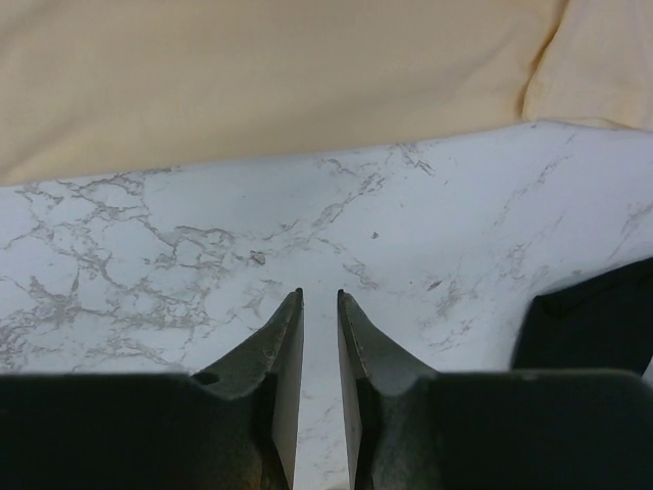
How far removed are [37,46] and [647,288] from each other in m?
0.53

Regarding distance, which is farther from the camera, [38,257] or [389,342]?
[38,257]

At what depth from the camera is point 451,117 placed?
245 mm

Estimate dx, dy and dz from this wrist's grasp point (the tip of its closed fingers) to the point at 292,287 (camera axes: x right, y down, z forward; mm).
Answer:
(-20, 7, 122)

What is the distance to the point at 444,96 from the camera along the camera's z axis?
23.5cm

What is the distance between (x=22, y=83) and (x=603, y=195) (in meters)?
0.42

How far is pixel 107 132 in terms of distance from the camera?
0.18 m

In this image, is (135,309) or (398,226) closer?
(135,309)

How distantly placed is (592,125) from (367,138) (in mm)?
197

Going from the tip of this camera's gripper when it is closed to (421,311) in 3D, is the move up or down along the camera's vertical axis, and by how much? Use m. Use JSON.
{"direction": "down", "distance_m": 0.034}

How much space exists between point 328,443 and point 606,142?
35.4 centimetres

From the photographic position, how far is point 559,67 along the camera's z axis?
9.92 inches

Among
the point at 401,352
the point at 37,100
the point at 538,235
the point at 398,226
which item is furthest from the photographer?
the point at 538,235

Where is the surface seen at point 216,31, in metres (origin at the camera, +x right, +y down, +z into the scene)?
(-0.048, -0.096, 0.176)

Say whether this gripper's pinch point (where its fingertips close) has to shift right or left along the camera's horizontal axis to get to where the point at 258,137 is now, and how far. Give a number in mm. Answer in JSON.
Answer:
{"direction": "left", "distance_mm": 32}

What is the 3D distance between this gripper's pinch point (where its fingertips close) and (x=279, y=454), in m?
0.08

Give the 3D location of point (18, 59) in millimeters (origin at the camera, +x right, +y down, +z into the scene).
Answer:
(-121, -73, 156)

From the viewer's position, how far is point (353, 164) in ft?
0.81

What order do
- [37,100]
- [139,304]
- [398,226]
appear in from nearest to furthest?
[37,100] < [139,304] < [398,226]

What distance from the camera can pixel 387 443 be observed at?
51 millimetres

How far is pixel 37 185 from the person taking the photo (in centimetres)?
18.7

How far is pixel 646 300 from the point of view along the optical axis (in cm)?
41.6

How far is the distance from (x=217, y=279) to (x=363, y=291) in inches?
4.27

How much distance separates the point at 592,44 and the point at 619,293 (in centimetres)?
25.2

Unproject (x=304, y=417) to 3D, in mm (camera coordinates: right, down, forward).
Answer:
(-17, 145, 338)

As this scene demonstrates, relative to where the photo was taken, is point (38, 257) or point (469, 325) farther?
point (469, 325)

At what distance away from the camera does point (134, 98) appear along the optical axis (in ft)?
0.58
